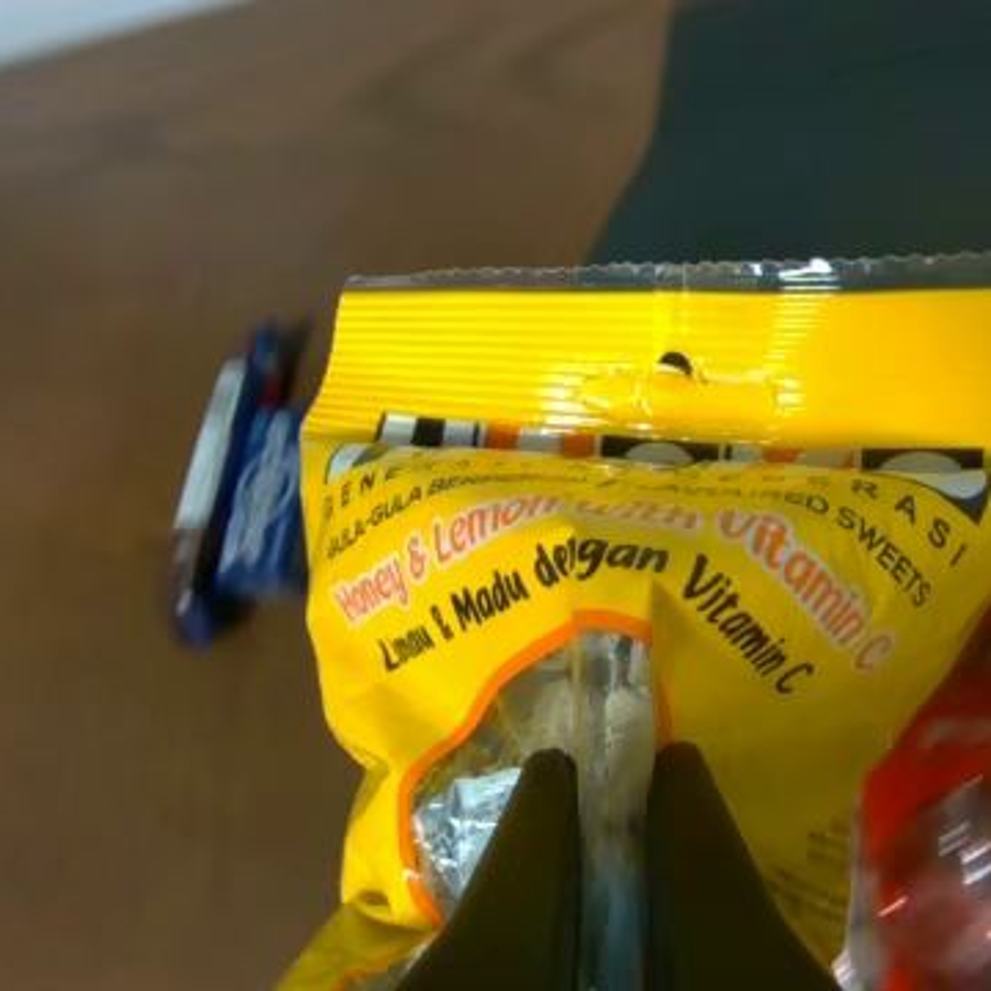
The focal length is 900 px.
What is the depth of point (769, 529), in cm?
10.5
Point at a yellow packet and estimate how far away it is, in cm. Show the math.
Location: (692, 483)
Endpoints: (308, 623), (975, 616)
Size in pixels = √((975 - 308)² + (623 - 616)²) = 667 px
Real size ≈ 8.8 cm
Depth = focal length × real size / size in pixels = 900 × 8.8 / 667 = 11.9 cm
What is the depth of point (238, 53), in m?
0.534
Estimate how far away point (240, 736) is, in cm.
35.9
